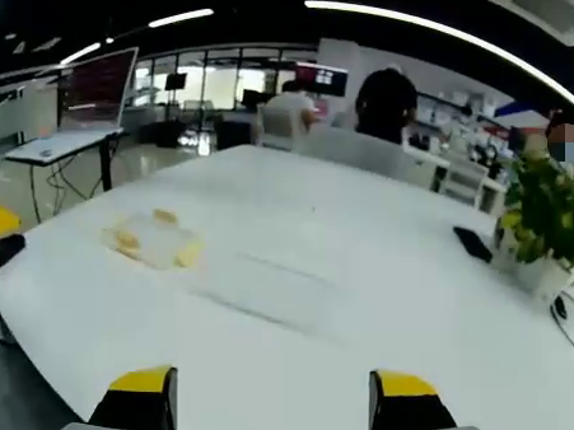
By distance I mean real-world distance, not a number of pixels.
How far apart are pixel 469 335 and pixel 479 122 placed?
5.679 metres

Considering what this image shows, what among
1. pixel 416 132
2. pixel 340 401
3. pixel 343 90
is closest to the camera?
pixel 340 401

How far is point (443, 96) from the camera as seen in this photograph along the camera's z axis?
4344 millimetres

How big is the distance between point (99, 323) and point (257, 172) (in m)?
0.682

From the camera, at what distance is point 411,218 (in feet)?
2.273

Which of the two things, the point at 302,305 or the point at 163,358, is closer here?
the point at 163,358

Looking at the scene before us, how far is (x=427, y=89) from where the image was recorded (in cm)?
442.6

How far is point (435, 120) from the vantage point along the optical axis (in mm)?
4513

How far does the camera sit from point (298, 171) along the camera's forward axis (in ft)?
3.060

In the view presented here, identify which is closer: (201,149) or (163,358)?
(163,358)

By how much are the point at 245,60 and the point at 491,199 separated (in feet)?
16.494

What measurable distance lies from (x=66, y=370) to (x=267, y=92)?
18.496 feet

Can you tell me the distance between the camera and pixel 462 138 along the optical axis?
12.507 ft

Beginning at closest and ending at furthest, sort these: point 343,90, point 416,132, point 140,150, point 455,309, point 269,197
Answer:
point 455,309
point 269,197
point 343,90
point 140,150
point 416,132

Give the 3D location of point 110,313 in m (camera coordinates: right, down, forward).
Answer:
(-0.209, 0.111, 0.253)

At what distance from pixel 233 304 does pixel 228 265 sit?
0.272ft

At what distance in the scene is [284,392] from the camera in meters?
0.210

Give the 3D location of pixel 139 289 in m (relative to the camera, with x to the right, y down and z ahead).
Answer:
(-0.190, 0.092, 0.301)

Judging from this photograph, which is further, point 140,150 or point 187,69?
point 187,69

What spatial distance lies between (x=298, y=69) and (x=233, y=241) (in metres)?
3.303

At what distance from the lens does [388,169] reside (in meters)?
1.145

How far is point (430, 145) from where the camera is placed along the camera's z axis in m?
4.680

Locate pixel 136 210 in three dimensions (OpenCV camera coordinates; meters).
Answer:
(-0.314, -0.018, 0.506)
